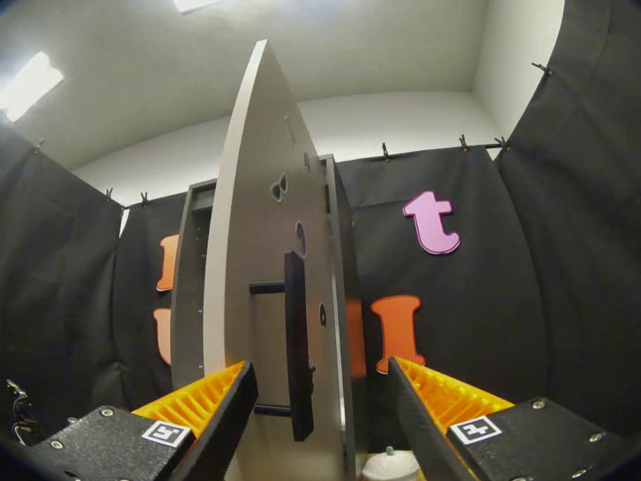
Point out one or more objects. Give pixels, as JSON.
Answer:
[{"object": "small white pot", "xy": [391, 473]}]

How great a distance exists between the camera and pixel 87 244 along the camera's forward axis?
26.60 inches

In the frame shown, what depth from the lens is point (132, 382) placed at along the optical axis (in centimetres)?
53.0

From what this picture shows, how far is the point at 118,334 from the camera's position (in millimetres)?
585

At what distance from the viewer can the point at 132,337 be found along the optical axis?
23.12 inches

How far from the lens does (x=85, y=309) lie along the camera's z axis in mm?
598
